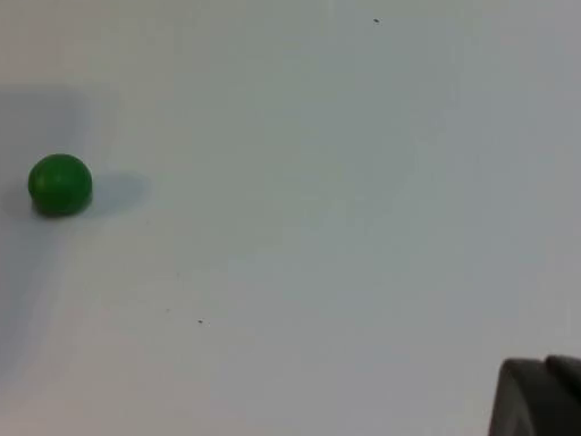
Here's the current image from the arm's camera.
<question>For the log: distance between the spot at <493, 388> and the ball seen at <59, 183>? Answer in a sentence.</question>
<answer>A string stretched from the spot at <493, 388> to the ball seen at <59, 183> would measure 0.321 m.</answer>
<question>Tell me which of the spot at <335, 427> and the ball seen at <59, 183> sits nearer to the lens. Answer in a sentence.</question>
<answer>Weighing the spot at <335, 427> against the ball seen at <59, 183> for camera distance, the nearer is the spot at <335, 427>.</answer>
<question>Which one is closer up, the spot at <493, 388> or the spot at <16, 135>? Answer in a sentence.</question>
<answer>Between the spot at <16, 135> and the spot at <493, 388>, the nearer to the camera turns out to be the spot at <493, 388>.</answer>
